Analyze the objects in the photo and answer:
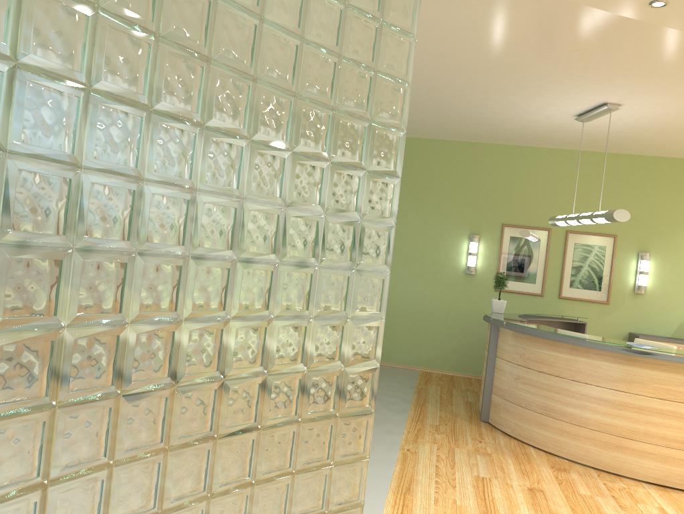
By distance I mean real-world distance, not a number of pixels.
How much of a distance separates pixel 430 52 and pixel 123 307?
14.3ft

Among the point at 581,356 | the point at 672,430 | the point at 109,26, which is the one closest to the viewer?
the point at 109,26

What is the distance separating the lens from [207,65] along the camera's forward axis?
71.1 inches

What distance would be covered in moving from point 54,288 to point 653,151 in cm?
854

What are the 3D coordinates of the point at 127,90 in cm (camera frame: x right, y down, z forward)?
(-57, -44, 158)

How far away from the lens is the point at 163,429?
1.81 metres

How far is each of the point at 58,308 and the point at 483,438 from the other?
16.7 feet

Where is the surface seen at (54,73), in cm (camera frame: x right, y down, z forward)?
(-67, -43, 140)

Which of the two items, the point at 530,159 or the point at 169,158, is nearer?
the point at 169,158

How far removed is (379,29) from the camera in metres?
2.39

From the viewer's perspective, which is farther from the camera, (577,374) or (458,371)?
(458,371)

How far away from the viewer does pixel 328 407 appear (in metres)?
2.37

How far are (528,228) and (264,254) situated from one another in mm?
7329

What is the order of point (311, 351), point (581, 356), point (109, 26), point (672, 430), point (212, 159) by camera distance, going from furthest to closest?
point (581, 356) → point (672, 430) → point (311, 351) → point (212, 159) → point (109, 26)

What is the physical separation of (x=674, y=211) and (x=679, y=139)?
1.42 meters

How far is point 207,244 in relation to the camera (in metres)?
1.88

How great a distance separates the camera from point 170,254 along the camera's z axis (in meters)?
1.76

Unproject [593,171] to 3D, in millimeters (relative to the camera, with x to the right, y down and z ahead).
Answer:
(3635, -1234, 8613)

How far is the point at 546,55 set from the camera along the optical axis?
5045 mm

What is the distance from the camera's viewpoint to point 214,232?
6.23 feet

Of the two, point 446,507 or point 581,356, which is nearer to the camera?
point 446,507

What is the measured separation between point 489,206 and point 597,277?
1.85 m

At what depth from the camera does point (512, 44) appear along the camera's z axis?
4.87 m
